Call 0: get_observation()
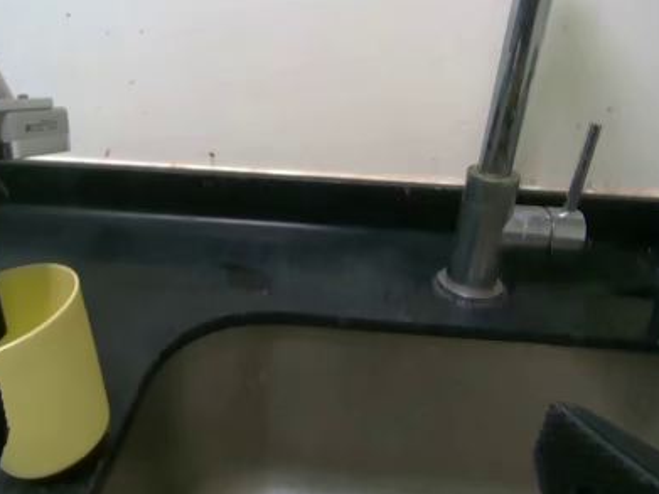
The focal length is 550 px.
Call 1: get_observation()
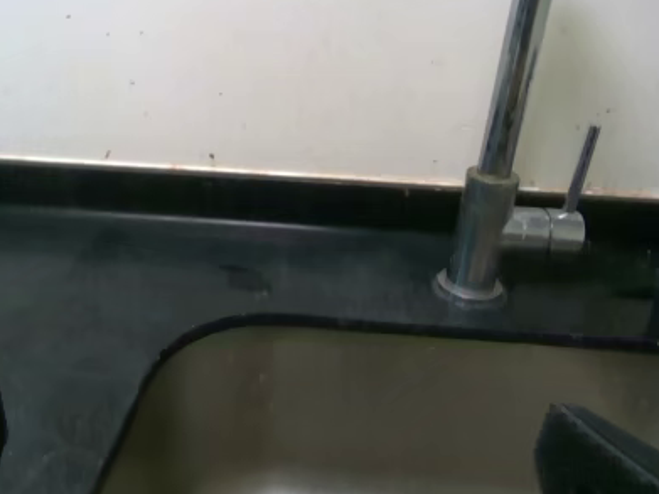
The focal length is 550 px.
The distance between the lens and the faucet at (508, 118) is 382 mm.
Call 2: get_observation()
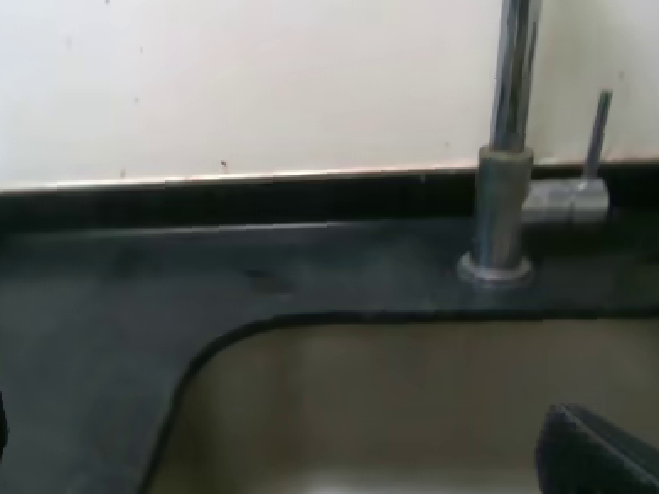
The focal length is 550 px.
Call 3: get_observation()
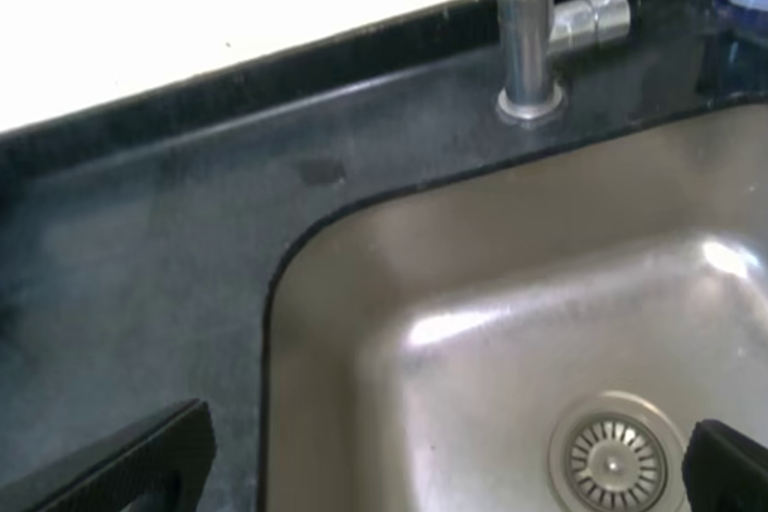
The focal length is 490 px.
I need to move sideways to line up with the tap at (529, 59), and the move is 52 mm right.
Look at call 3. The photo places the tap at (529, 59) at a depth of 355 mm.
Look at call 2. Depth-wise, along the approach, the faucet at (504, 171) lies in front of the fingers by 295 mm.
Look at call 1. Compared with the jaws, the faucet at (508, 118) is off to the right.
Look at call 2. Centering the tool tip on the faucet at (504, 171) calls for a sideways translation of 161 mm right.
